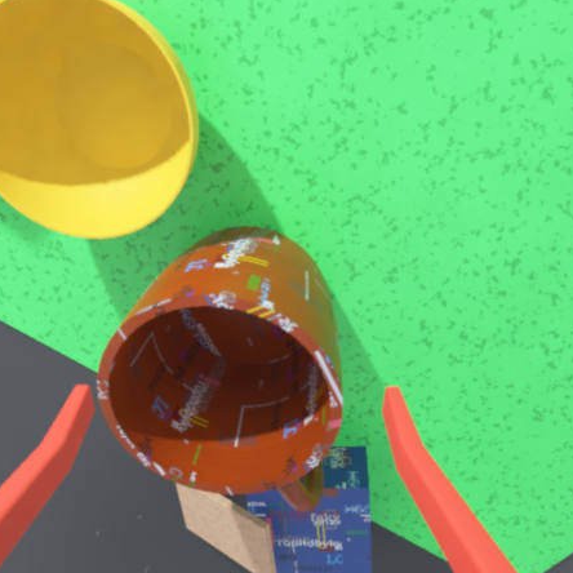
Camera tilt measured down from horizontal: 64°
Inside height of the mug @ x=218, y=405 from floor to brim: 3.1 in
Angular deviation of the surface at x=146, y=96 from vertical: 90°
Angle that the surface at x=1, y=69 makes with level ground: 67°
